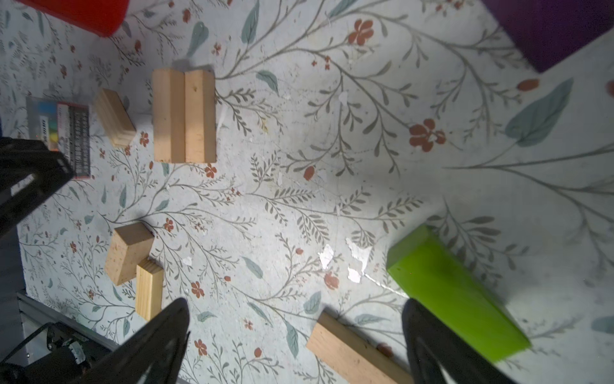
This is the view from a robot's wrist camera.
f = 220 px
In a horizontally flipped copy of this image, which side of the pale wood block at pixel (167, 79) would the lime green block at pixel (427, 271) be on, left or right? left
In the camera's image, would moving the lime green block at pixel (427, 271) straight to the right head it toward the pale wood block at pixel (167, 79)? no
